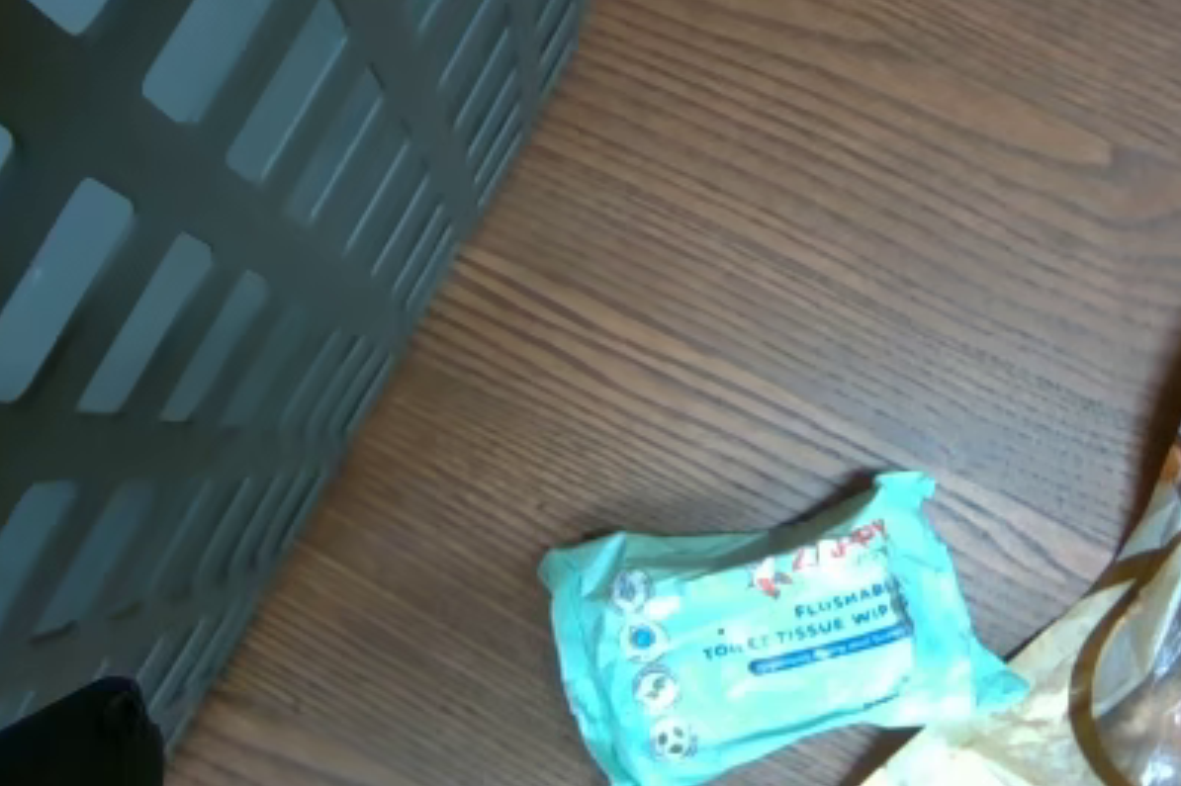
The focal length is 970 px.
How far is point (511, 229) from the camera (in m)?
0.319
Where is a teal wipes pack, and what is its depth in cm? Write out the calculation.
Location: (749, 642)
Opposite edges: (564, 683), (958, 582)
Span in the image = sqrt((958 - 564)**2 + (683 - 582)**2) = 407 px
True span ~ 12.1 cm
Depth = focal length * true span / span in the image = 970 * 12.1 / 407 = 28.8 cm
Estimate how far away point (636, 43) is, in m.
0.326
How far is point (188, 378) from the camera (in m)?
0.165
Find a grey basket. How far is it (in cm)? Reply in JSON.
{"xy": [108, 117], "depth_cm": 10.8}
